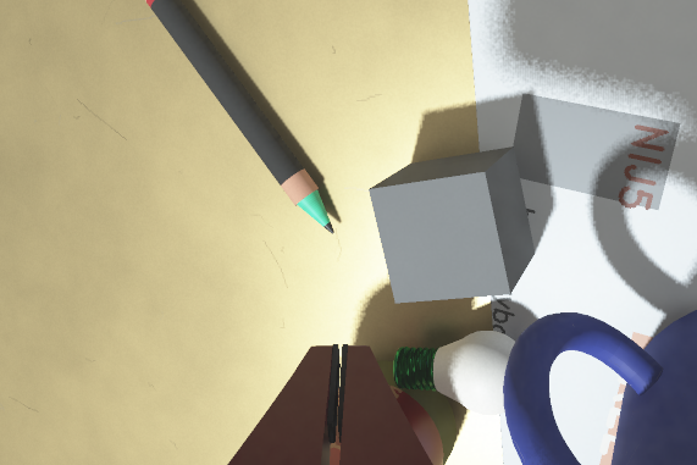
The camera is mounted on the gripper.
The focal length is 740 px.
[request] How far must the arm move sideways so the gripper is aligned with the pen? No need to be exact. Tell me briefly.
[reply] Close to 5 cm to the left.
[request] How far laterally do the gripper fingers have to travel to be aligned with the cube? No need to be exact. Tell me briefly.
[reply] Close to 3 cm to the right.
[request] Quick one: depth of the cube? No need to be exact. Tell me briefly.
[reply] 20 cm.
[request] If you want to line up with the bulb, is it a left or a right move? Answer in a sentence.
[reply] It's right for the bulb.
